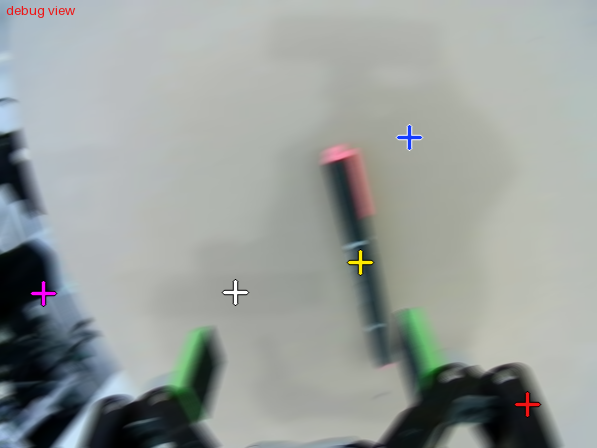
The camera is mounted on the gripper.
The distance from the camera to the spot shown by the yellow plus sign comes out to 7 inches.
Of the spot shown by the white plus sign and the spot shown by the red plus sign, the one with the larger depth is the spot shown by the white plus sign.
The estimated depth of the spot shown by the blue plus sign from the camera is 6 inches.
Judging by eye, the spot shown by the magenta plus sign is 41 inches from the camera.
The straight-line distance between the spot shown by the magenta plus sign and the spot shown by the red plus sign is 58 inches.
